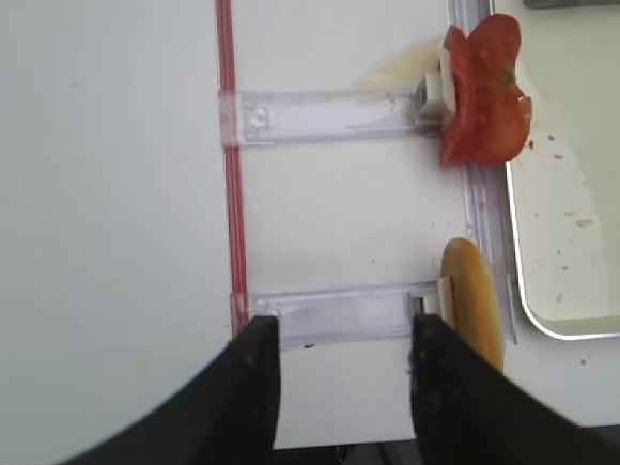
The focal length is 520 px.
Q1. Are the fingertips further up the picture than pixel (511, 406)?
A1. Yes.

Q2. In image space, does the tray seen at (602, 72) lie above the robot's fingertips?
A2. Yes.

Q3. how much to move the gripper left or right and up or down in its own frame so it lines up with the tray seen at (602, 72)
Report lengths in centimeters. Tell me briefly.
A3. You'd move 18.7 cm right and 3.9 cm up.

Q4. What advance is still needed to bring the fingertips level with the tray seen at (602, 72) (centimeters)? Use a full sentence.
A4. Depth-wise, along the approach, the tray seen at (602, 72) lies in front of the fingers by 28.8 cm.

